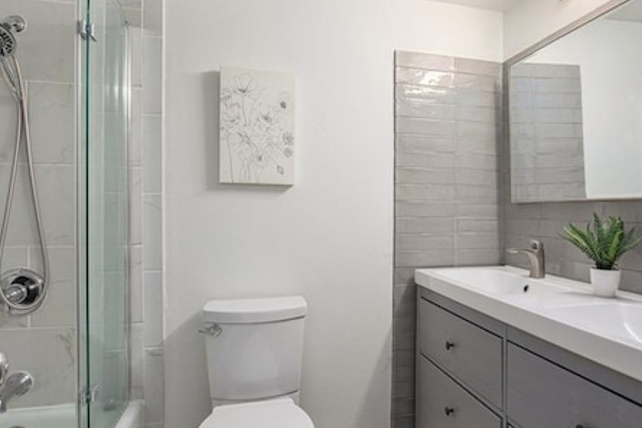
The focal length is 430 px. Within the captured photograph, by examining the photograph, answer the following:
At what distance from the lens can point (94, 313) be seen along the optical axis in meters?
1.50

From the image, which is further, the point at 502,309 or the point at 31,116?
the point at 31,116

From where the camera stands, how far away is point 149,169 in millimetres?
1865

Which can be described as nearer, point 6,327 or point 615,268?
point 615,268

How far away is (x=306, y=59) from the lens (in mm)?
1973

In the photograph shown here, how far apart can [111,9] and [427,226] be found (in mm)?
1602

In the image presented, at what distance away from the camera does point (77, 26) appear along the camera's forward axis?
141 centimetres

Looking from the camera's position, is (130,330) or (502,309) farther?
(130,330)

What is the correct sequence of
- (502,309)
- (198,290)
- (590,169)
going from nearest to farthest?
(502,309), (590,169), (198,290)

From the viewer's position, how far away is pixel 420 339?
1.99 meters

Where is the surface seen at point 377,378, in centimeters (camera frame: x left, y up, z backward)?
(-28, -79, -204)

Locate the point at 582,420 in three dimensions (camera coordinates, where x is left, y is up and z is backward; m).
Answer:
(-0.64, -0.51, -1.00)

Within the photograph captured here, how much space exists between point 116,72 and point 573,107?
1.85m

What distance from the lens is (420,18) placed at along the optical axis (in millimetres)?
2070

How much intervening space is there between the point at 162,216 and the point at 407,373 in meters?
1.35

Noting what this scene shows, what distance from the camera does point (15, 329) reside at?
177 cm

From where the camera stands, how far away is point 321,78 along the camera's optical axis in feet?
6.51

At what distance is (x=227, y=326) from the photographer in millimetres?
1722

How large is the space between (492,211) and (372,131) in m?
0.76

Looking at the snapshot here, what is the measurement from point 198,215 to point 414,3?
57.0 inches

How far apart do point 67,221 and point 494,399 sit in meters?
1.73

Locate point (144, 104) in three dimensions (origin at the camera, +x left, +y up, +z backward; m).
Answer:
(0.73, 0.46, -1.86)

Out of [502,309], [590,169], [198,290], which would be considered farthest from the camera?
[198,290]
